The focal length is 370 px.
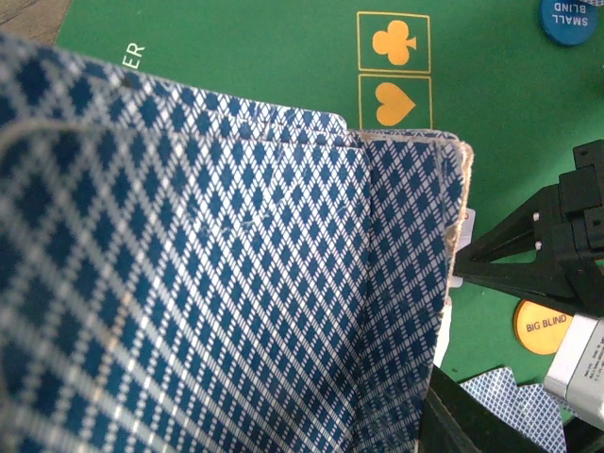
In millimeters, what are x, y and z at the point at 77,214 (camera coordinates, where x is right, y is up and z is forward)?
(-24, 2, 39)

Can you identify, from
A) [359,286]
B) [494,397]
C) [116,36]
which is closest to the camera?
[359,286]

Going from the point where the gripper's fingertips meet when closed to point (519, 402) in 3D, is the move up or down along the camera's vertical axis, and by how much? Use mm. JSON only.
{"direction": "down", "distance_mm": 97}

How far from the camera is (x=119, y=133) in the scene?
1.59 inches

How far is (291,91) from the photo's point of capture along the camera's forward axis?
0.857 feet

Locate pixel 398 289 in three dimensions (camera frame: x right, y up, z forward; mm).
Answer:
(17, -11, 68)

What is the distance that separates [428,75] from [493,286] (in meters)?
0.159

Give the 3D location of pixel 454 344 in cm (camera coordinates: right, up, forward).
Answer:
(11.2, -8.7, 27.8)

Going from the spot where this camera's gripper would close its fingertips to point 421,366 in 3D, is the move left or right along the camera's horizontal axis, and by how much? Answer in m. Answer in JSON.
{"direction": "right", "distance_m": 0.020}

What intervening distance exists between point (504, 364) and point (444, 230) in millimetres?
278

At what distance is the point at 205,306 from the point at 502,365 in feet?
0.983

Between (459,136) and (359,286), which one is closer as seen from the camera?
(359,286)

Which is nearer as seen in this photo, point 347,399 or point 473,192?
point 347,399

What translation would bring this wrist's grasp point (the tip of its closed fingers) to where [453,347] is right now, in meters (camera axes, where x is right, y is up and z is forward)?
(0.111, -0.054, 0.183)

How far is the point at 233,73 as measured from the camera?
25.6 centimetres

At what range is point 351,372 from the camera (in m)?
0.076

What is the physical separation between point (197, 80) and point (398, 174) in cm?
22.8

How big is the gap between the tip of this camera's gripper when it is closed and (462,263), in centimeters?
19.1

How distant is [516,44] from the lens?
0.283 meters

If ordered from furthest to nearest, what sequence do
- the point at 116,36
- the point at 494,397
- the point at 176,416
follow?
the point at 494,397
the point at 116,36
the point at 176,416

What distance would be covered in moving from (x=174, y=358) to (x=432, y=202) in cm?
4.6

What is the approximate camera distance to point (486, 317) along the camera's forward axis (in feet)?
0.922

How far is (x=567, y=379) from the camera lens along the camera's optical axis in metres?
0.159

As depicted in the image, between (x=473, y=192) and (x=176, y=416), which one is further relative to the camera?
(x=473, y=192)

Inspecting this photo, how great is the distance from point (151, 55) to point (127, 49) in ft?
0.051

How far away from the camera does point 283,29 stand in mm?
261

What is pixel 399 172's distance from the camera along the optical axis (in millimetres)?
65
